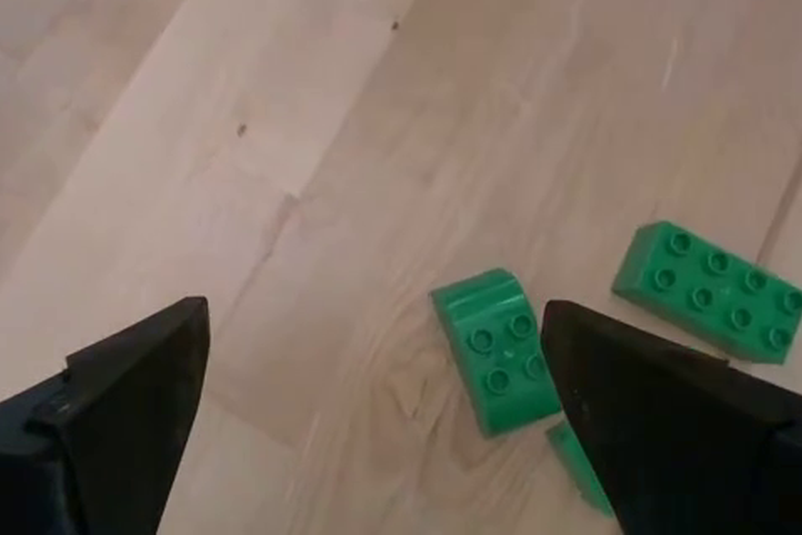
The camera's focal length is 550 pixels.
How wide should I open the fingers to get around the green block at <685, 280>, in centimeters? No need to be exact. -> 3
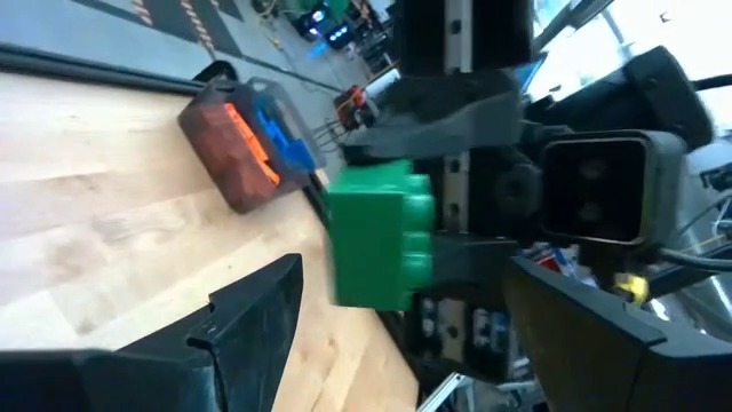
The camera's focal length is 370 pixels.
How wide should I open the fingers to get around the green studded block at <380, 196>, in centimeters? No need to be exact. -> 3
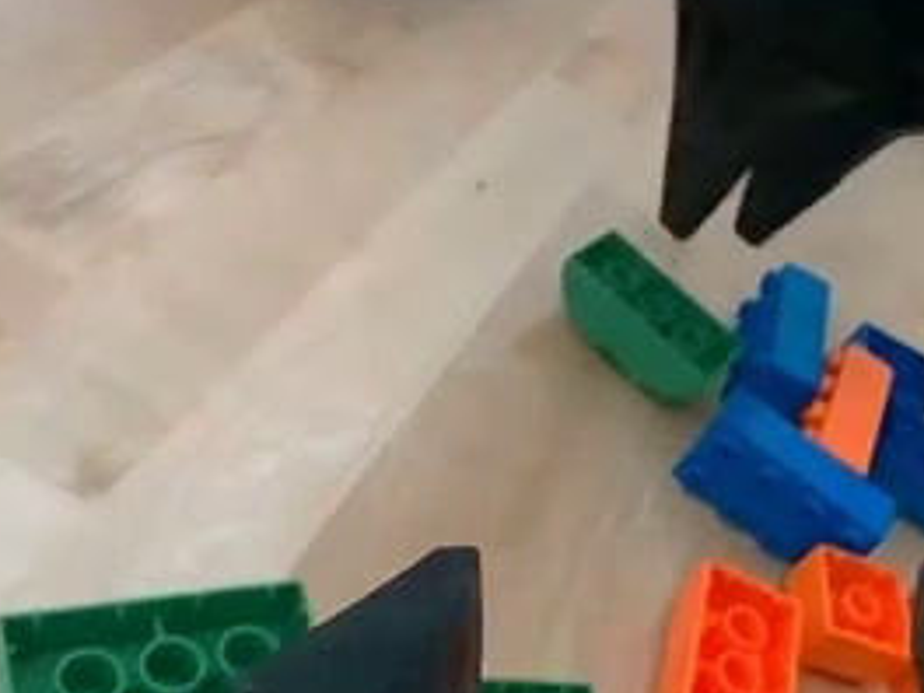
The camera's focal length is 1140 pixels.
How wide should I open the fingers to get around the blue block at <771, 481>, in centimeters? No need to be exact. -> 4
